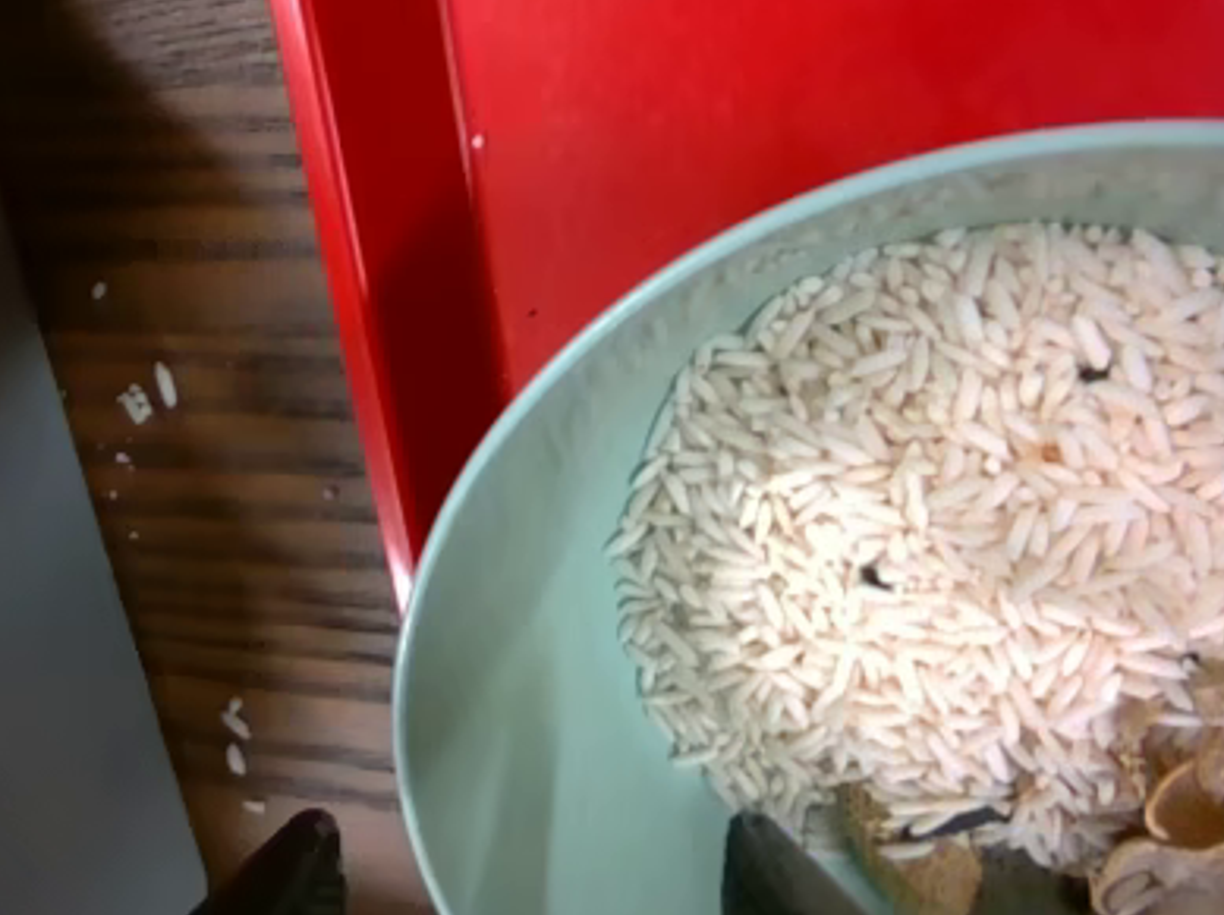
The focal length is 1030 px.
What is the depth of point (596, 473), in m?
0.12
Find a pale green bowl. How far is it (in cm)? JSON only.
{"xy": [564, 831], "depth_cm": 12.6}
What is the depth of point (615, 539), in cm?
13.3
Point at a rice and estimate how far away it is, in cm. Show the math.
Pixel: (970, 517)
Opposite edges: (734, 802), (1210, 253)
Apparent size = sqrt((1210 - 734)**2 + (802 - 253)**2) = 727 px
Real size ~ 9.0 cm
Distance from the camera = focal length * real size / apparent size = 1030 * 9.0 / 727 = 12.8 cm
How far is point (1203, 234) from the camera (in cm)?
10.1
